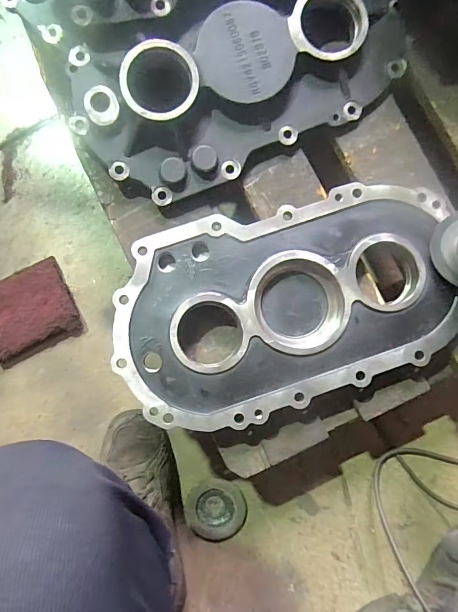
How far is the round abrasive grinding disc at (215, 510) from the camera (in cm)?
62.2
